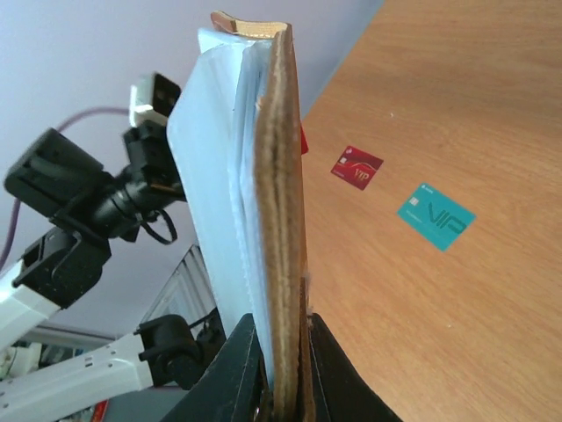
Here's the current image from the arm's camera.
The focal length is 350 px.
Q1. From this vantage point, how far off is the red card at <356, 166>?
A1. 537 millimeters.

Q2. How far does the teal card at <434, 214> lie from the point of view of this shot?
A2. 413 millimeters.

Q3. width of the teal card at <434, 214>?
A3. 52 millimeters.

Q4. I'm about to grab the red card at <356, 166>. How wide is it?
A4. 51 millimeters.

